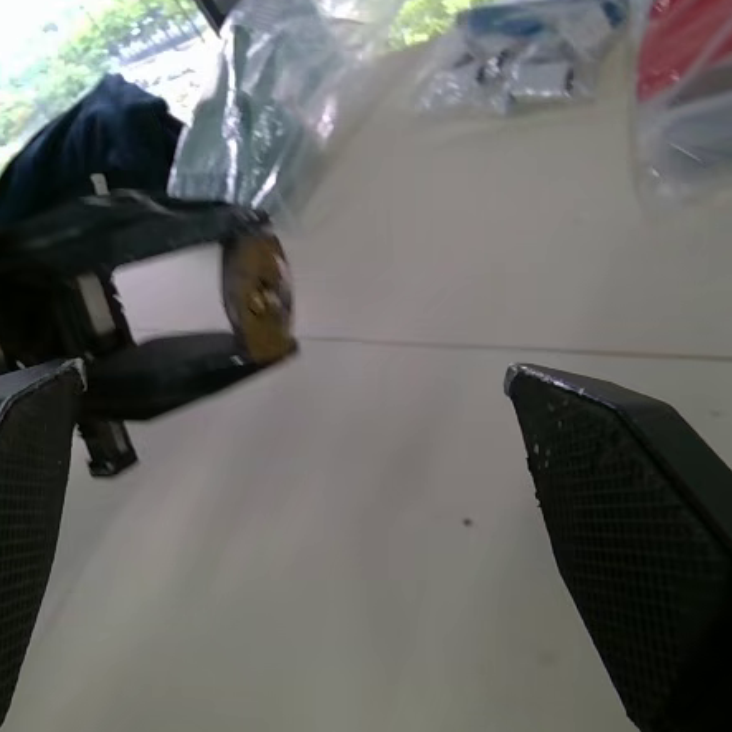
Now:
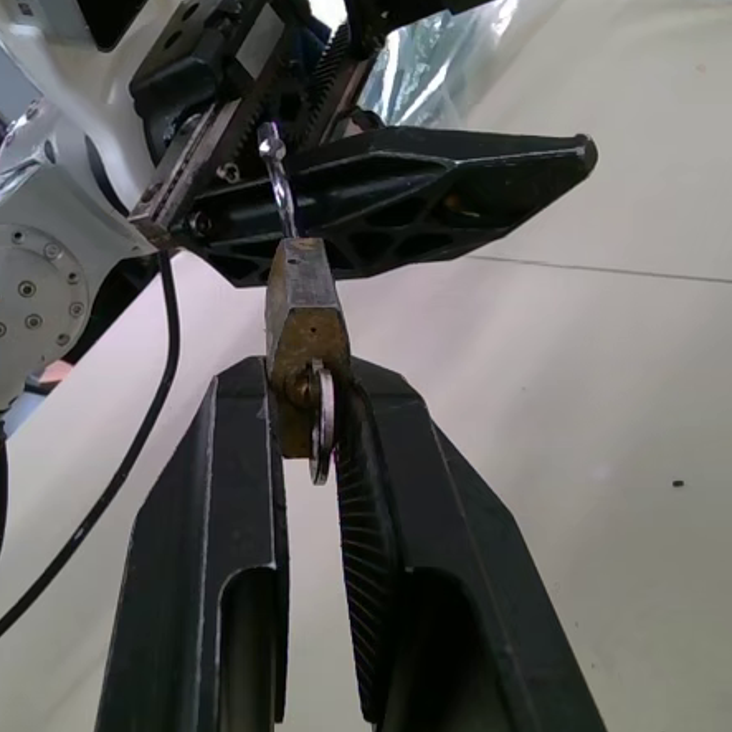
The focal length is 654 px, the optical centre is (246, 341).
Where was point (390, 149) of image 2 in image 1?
moved
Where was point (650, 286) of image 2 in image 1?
[445, 354]
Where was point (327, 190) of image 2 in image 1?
moved
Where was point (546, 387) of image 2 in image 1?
[369, 449]
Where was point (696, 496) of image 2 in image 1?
[481, 529]
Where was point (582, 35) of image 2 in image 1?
[388, 140]
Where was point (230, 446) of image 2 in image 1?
on the gripper
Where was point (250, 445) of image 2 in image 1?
on the gripper
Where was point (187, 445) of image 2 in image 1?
on the gripper
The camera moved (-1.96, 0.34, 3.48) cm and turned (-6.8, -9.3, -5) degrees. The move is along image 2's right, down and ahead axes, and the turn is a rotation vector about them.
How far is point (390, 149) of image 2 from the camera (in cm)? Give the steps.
Match in image 1: it moved, so can't triangulate
Depth by eye ≈ 11.9 cm
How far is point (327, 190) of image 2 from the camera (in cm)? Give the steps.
Match in image 1: it moved, so can't triangulate
Depth by eye ≈ 13.1 cm
